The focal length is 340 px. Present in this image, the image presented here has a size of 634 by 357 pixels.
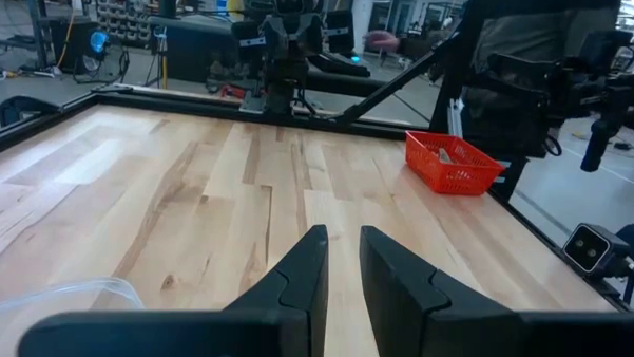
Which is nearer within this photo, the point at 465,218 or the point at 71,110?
the point at 465,218

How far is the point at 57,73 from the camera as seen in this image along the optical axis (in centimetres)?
293.9

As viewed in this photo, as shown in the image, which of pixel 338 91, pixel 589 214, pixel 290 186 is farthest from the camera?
pixel 589 214

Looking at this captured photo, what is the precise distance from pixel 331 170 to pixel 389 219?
139 millimetres

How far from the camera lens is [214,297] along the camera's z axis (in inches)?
11.55

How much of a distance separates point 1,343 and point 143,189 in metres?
0.221

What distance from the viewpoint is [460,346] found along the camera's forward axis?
48 millimetres

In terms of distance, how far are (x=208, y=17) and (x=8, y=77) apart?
105.78 inches

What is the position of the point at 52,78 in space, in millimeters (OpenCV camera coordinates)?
(-2240, -843, 2842)

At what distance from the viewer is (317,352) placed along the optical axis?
7.1 cm

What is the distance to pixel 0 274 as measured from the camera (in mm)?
276

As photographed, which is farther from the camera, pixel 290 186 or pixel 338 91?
pixel 338 91

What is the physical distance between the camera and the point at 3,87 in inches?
99.64

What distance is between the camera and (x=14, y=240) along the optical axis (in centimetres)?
31.2

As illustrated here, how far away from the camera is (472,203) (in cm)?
53.9

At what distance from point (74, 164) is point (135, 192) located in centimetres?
11.2

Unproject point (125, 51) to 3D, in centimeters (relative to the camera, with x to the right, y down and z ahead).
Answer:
(-191.6, -126.7, 336.7)

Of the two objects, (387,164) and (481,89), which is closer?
(387,164)

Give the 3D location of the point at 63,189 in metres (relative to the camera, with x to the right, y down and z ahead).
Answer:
(-0.297, 0.013, 0.394)

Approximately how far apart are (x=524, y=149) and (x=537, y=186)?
1919mm

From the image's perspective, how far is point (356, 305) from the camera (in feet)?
1.025

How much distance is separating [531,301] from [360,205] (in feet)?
0.736

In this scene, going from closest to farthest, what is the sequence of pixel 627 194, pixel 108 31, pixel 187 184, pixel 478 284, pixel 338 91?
pixel 478 284 → pixel 187 184 → pixel 338 91 → pixel 627 194 → pixel 108 31
